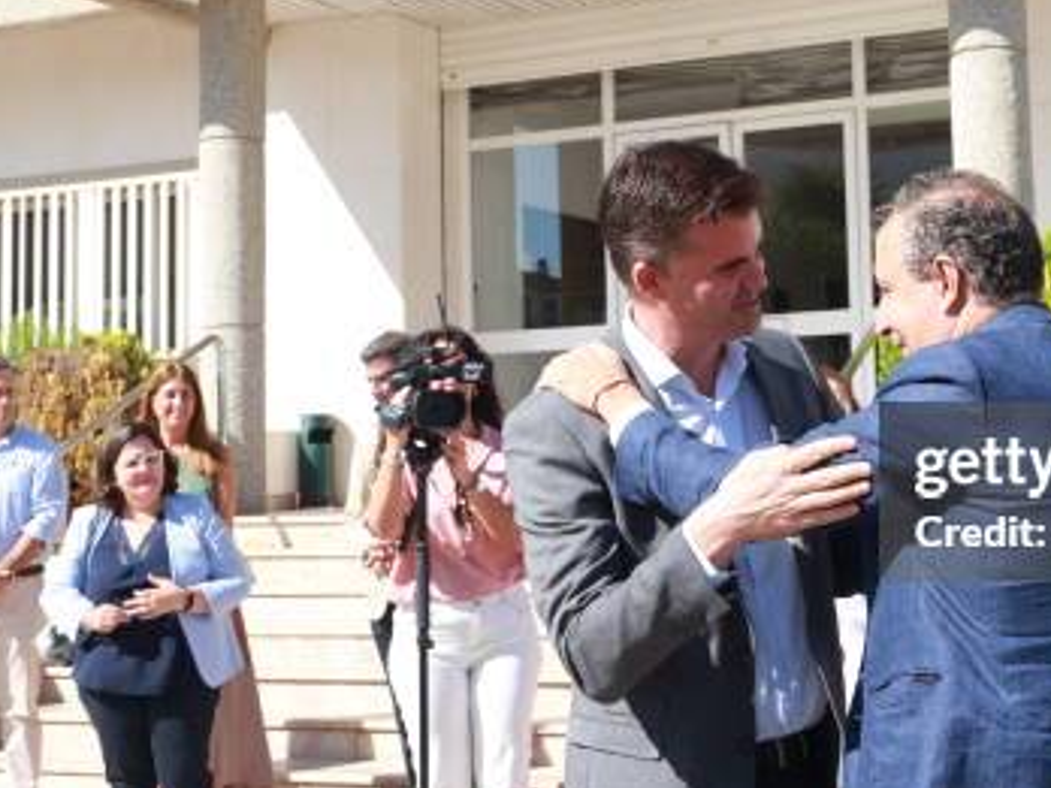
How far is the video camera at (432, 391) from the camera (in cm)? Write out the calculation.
Edge pixels: (442, 347), (409, 432)
Real size ≈ 22.3 cm
Size in the image = √((442 - 409)² + (432 - 347)²) = 91 px
Focal length ≈ 1850 px
Depth = focal length · real size / size in the image = 1850 · 22.3 / 91 = 453.4 cm
